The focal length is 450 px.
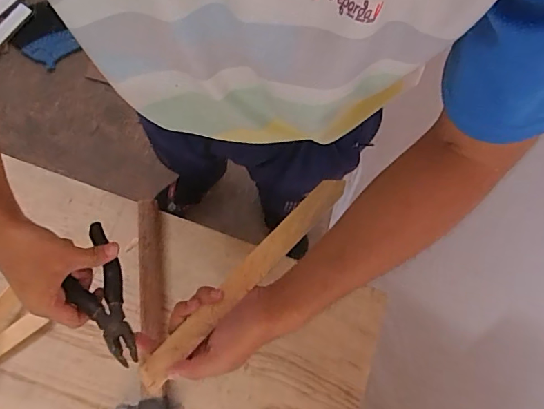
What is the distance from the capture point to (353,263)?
417 millimetres

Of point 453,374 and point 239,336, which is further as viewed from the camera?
point 453,374

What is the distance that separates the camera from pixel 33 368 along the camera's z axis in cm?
63.6

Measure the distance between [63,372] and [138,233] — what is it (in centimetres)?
22.2

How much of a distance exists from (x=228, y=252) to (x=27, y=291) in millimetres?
322

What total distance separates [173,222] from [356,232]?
1.121ft

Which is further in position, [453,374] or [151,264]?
[453,374]

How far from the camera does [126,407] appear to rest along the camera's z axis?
615 millimetres

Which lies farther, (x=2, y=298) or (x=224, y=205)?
(x=224, y=205)

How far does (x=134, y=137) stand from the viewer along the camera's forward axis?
147.6cm

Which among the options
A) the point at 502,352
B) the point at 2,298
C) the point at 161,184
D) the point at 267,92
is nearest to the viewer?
the point at 267,92

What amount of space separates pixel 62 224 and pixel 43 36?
1.13 m

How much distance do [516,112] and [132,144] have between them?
1.31 meters

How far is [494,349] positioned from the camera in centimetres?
108.5

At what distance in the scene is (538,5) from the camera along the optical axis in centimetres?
24.5

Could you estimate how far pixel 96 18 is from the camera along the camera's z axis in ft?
1.13

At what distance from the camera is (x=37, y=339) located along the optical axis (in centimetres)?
64.2

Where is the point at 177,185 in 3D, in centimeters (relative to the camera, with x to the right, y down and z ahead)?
(-30.2, -6.1, 140.2)

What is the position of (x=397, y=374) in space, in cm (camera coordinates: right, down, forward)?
(30.8, 41.7, 116.7)

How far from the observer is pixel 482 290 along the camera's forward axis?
112.4cm

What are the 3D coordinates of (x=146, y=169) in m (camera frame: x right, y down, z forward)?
(-0.416, -0.115, 1.449)

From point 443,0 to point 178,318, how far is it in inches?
14.15

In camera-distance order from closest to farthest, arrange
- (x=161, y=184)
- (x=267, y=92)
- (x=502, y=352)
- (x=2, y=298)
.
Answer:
(x=267, y=92)
(x=2, y=298)
(x=502, y=352)
(x=161, y=184)
